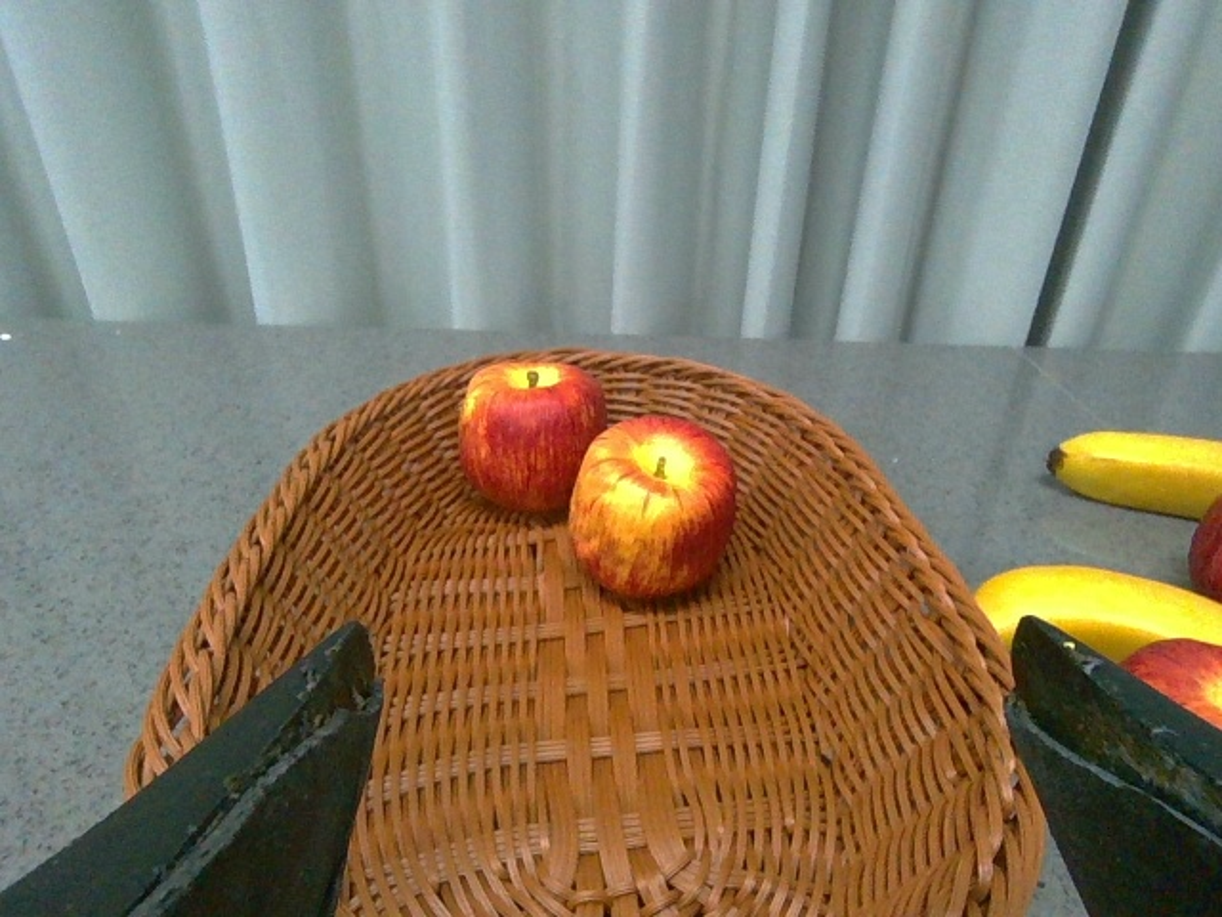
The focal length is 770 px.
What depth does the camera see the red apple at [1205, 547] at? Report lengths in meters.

0.328 m

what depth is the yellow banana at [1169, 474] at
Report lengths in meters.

0.396 m

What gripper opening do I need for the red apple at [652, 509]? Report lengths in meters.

0.064 m

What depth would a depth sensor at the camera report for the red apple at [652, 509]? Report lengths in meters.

0.283 m

